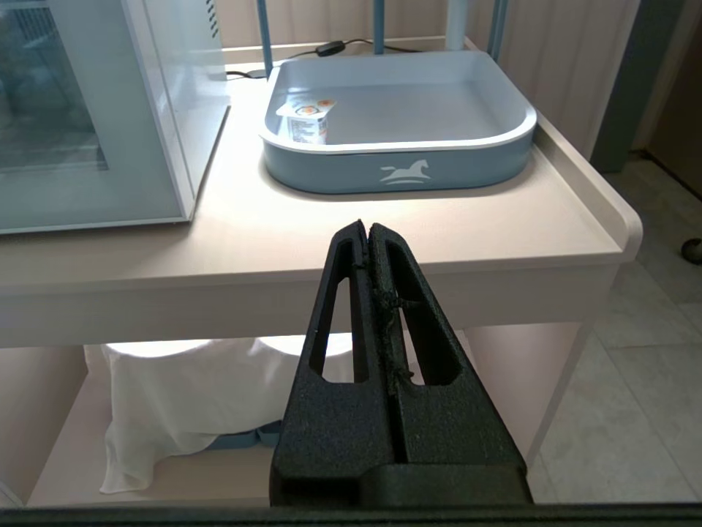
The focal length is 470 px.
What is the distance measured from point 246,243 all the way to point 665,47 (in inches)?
86.46

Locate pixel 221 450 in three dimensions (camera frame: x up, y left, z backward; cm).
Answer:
(-33.3, 23.3, -83.0)

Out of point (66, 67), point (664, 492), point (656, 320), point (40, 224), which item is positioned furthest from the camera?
point (656, 320)

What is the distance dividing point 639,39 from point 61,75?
217.1cm

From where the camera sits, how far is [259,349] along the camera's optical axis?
0.714 m

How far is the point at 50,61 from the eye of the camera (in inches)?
15.46

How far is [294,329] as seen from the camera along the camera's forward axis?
51.4cm

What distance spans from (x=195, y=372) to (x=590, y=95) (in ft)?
3.334

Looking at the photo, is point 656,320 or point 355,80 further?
point 656,320

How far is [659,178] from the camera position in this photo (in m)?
2.182

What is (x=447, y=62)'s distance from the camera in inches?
31.54

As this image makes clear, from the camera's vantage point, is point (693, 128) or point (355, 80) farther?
point (693, 128)

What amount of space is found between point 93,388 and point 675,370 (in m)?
1.582

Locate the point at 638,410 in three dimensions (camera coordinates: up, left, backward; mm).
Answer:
(-412, -803, -1360)

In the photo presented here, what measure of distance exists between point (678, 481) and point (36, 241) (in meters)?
1.487

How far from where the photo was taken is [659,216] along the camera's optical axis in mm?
1991

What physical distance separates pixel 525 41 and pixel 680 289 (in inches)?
46.50

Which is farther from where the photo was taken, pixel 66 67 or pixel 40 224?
pixel 40 224

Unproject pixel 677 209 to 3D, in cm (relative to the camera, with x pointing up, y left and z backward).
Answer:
(22.2, -134.9, -202.4)

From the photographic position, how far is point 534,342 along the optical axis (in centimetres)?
67.9

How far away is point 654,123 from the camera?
2305 mm

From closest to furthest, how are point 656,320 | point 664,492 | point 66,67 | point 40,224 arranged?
1. point 66,67
2. point 40,224
3. point 664,492
4. point 656,320

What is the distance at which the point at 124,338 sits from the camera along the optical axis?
50.9 cm
